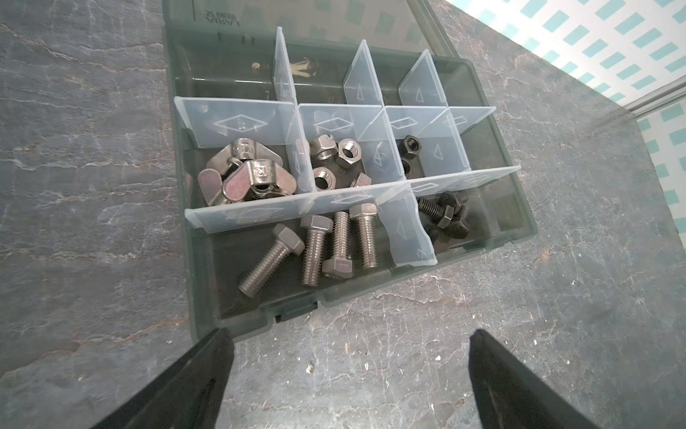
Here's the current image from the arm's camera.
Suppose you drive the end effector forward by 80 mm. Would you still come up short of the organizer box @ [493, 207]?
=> Yes
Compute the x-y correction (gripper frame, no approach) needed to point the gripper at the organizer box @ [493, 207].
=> 17.0 cm to the right, 3.6 cm down
